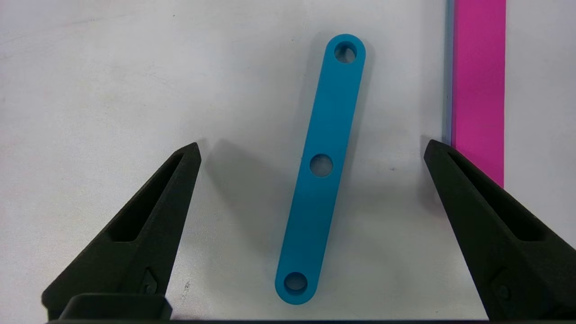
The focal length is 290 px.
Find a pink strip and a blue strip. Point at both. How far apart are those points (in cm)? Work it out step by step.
Pink strip: pixel (479, 14), depth ≈ 12.5 cm
Blue strip: pixel (340, 74), depth ≈ 12.9 cm
Gap in the image plane ≈ 6.4 cm
Depth gap = 12.9 - 12.5 = 0.4 cm
Total distance = √(gap in the image plane² + depth gap²) = √(6.4² + 0.4²) = 6.4 cm
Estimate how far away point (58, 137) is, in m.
0.137
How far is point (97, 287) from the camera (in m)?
0.065
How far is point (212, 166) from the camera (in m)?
0.135
